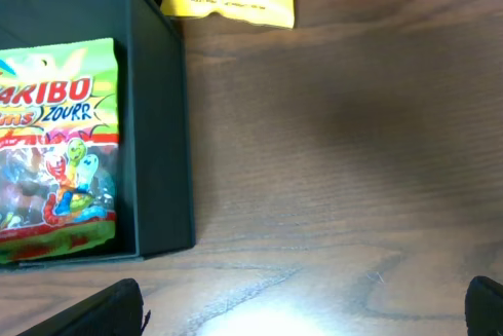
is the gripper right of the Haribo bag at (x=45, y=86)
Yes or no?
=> yes
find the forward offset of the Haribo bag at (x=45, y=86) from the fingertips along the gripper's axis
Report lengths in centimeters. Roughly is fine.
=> 21 cm
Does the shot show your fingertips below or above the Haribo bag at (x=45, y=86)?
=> below
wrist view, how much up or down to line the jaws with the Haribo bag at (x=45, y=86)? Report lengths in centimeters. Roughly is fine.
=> 3 cm up
